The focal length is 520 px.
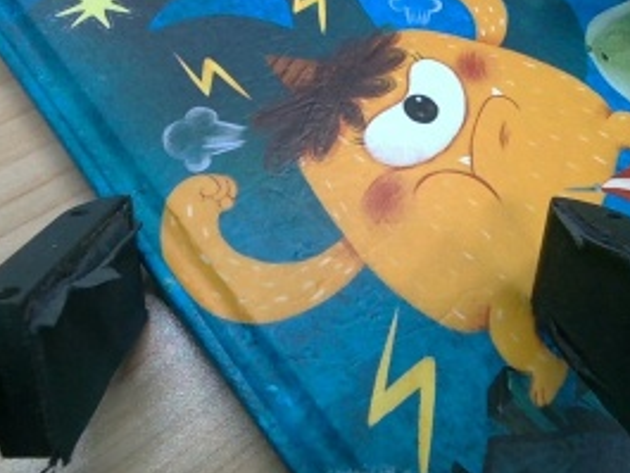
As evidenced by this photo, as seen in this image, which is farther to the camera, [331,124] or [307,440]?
[331,124]

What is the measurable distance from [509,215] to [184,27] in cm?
9.0

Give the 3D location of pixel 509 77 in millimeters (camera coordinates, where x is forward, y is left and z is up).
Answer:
(136, -51, 42)

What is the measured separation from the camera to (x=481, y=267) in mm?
100

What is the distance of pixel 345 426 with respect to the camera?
0.10 meters

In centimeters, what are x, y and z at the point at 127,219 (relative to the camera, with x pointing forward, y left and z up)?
(8.6, 3.2, 0.3)

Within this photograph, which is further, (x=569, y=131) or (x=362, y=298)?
(x=569, y=131)

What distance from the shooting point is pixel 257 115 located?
0.12m

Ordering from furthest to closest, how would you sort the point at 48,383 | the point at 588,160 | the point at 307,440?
1. the point at 588,160
2. the point at 307,440
3. the point at 48,383

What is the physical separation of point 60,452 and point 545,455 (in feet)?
0.25

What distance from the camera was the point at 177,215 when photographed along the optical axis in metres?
0.11

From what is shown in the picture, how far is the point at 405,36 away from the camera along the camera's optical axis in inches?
5.40

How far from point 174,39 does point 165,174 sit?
0.04 meters

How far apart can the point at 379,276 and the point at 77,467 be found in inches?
2.55

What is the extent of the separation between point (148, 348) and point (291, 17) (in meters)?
0.09

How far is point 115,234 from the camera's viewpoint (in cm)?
8.2

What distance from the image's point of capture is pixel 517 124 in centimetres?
12.0

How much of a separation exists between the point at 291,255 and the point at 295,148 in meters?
0.03

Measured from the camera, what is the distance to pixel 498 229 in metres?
0.10

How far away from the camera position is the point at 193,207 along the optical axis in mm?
109

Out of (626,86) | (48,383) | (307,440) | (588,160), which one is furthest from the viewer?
(626,86)

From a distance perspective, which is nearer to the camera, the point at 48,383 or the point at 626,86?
the point at 48,383

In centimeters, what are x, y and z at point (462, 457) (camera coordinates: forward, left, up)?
(8.7, -2.5, -3.7)
